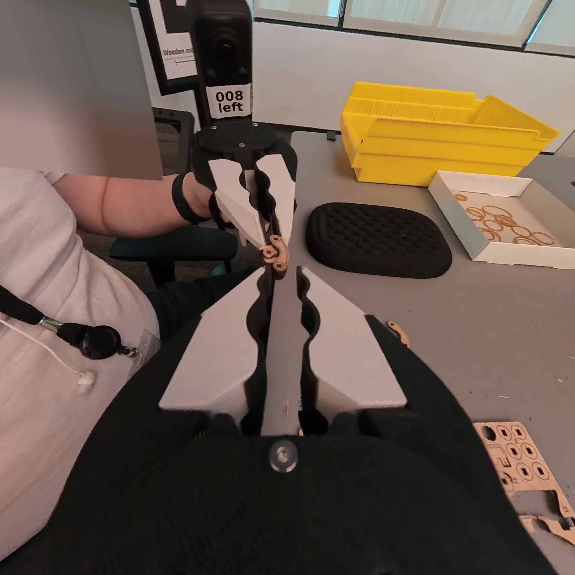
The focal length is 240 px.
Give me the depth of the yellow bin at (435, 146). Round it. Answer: 38 cm
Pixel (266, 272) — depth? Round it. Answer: 12 cm
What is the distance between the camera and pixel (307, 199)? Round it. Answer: 39 cm
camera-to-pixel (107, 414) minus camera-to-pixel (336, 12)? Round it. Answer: -186 cm
